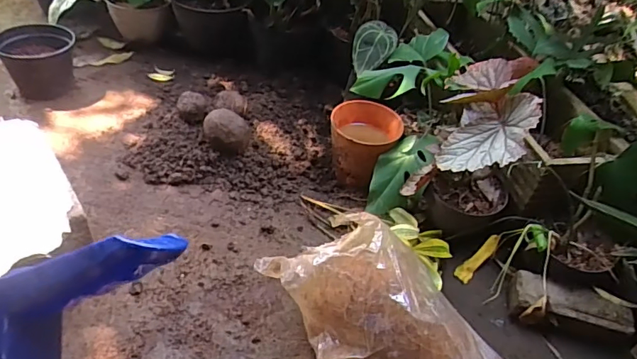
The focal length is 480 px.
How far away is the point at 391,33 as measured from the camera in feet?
3.537

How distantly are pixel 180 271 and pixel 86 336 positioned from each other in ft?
0.595

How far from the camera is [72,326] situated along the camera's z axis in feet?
2.502

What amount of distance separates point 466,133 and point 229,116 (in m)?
0.519

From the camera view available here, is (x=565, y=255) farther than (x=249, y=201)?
No

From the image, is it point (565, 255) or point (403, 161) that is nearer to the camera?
point (565, 255)

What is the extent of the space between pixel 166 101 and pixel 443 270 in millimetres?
820

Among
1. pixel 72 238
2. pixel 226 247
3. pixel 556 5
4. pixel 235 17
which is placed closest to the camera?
pixel 72 238

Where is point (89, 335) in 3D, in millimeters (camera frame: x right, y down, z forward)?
(-361, 245, 752)

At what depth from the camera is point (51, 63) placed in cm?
117.7

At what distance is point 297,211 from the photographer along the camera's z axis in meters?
1.007

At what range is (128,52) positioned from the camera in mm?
1435

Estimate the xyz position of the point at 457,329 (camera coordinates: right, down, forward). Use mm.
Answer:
(186, 201, 638)

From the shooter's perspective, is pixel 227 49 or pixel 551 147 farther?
pixel 227 49

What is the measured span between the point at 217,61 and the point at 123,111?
0.353m

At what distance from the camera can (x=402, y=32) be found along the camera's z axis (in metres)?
1.201

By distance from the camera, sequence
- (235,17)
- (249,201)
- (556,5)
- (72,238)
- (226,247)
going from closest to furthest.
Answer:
(72,238) → (226,247) → (249,201) → (235,17) → (556,5)

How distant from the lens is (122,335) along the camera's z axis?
0.756m

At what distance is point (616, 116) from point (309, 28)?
1.755 m

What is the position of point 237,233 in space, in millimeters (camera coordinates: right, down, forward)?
(-162, 107, 948)

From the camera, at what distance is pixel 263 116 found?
1.167 metres

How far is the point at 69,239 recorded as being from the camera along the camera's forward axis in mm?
793

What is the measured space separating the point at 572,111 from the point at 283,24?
80.8cm
